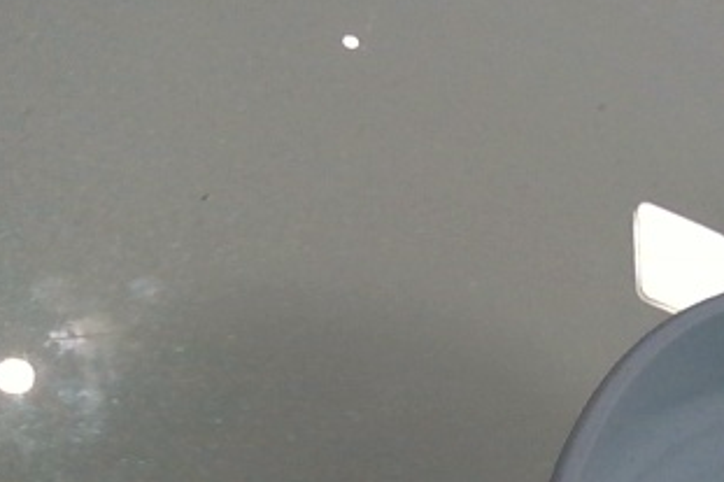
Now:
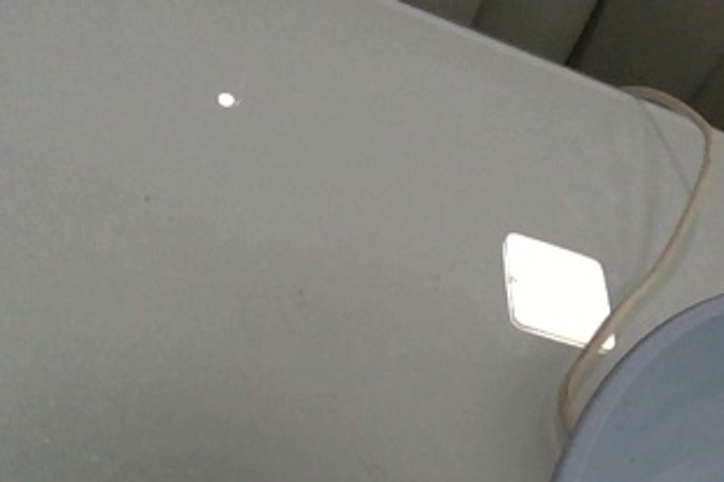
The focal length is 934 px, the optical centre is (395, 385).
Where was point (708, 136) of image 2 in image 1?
out of view
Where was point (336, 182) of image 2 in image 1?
out of view
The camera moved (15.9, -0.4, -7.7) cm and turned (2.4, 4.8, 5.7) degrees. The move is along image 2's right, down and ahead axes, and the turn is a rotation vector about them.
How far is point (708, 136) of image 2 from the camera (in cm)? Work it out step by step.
In image 1: out of view, so can't triangulate
Estimated depth ~ 74.1 cm
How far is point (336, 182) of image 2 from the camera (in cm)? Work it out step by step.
In image 1: out of view, so can't triangulate
Estimated depth ~ 52.5 cm
